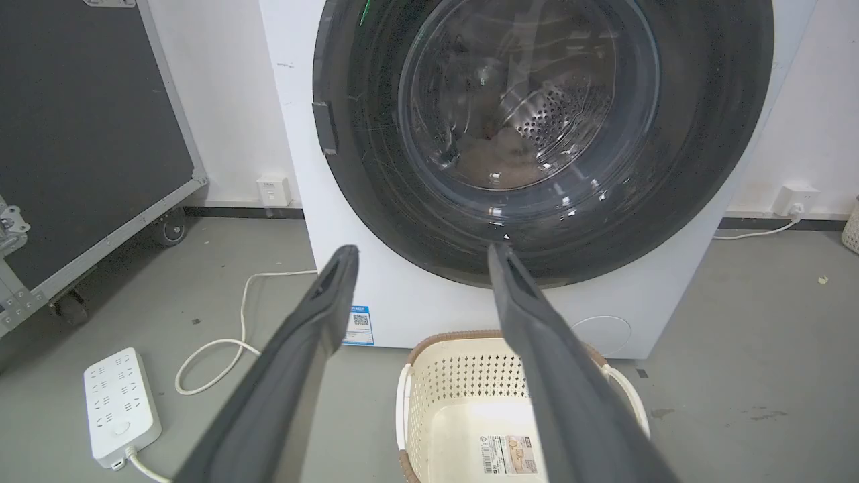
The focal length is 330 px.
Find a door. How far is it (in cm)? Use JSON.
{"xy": [376, 188], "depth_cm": 43.4}
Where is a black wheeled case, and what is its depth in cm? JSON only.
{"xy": [80, 134], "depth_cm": 69.3}
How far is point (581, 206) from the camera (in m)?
0.440
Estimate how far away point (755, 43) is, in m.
0.292
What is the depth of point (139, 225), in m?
0.858
